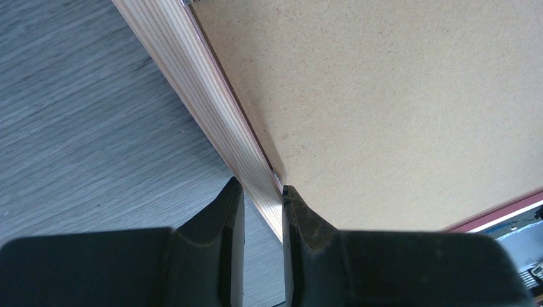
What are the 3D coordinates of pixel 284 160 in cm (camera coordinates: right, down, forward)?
(0.8, 0.4, 15.8)

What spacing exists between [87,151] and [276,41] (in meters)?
0.093

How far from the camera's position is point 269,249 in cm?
23.3

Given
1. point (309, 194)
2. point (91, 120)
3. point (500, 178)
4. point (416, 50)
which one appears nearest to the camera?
point (91, 120)

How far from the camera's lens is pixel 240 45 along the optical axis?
0.106 meters

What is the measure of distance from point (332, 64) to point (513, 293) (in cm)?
11.0

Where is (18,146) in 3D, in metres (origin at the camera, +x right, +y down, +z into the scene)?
(-0.100, -0.003, 0.108)

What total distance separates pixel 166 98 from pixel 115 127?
2.5 centimetres

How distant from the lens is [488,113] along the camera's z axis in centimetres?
18.1

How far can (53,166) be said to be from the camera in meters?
0.119

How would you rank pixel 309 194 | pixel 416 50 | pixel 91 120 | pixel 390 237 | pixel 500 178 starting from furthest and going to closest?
pixel 500 178
pixel 309 194
pixel 416 50
pixel 91 120
pixel 390 237

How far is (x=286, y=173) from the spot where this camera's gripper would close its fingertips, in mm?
22

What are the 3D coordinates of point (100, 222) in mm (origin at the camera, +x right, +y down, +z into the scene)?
(-94, 38, 152)

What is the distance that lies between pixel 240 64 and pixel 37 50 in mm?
67

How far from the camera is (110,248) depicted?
33 mm

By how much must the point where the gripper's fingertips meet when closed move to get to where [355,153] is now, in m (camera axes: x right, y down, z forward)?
(0.055, -0.018, 0.023)

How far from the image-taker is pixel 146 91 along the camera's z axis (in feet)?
0.353

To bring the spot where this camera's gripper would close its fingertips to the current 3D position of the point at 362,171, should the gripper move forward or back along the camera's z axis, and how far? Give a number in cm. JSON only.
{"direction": "forward", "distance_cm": 3.7}

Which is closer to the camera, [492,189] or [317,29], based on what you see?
[317,29]

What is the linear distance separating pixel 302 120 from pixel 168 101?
65 mm

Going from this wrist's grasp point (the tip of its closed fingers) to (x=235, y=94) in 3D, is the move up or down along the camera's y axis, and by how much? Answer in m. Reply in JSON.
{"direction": "up", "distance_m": 0.044}

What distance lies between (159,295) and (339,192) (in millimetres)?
169

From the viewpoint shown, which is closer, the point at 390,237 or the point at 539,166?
the point at 390,237

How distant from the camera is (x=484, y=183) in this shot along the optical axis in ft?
0.810

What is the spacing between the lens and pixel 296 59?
0.386 ft

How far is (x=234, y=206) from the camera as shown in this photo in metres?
0.104
